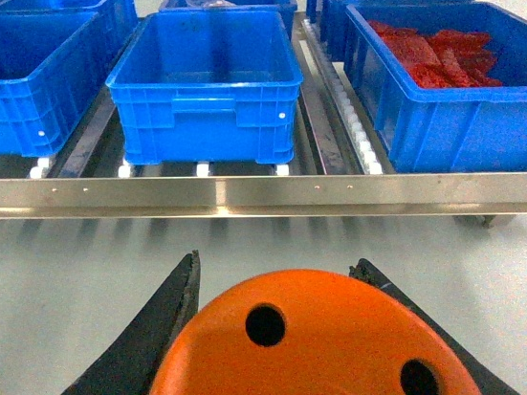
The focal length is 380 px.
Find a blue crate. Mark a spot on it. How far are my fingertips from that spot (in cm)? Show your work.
Where the fingertips would meet: at (262, 259), depth ≈ 10.1 cm
Blue crate: at (187, 67), depth ≈ 102.7 cm
Forward = object depth − fingertip depth = 102.7 − 10.1 = 92.6 cm
Right of the fingertips ≈ -11.7 cm
Down from the fingertips ≈ -30.7 cm
Straight-line distance = √(forward² + right² + down²) = √(92.6² + (-11.7)² + (-30.7)²) = 98.3 cm
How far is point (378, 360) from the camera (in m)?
0.074
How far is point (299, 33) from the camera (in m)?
1.247
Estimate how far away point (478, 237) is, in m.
0.991
